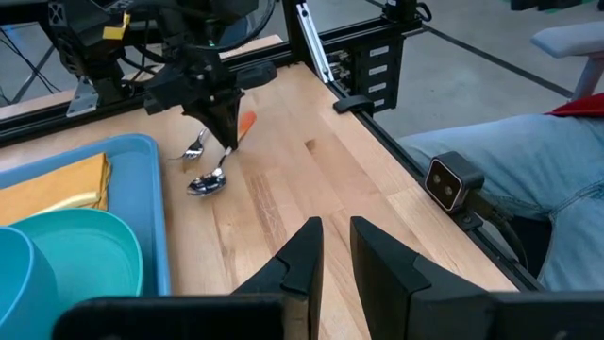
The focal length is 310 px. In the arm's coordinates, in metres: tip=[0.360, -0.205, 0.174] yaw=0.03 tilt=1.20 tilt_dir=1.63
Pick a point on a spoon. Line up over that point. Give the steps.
Spoon: pixel (209, 183)
Spot straight below the gripper: below the image
Error right in the image ≈ -0.144 m
Error up in the image ≈ 0.207 m
Image right, in the arm's axes = (cos(yaw), sin(yaw)) = (cos(0.03), sin(0.03)) = (1.000, 0.030)
Image up, in the arm's axes = (-sin(yaw), cos(yaw)) = (-0.030, 1.000)
Move = error right × image right + error up × image up = -0.144 × (1.000, 0.030) + 0.207 × (-0.030, 1.000) = (-0.150, 0.203) m
Target = tip + move = (0.360, -0.205) + (-0.150, 0.203) = (0.210, -0.002) m
Length of the move = √((-0.150)² + 0.203²) = 0.252 m
Lined up already (within 0.02 m)? 0.252 ≥ 0.02, so no
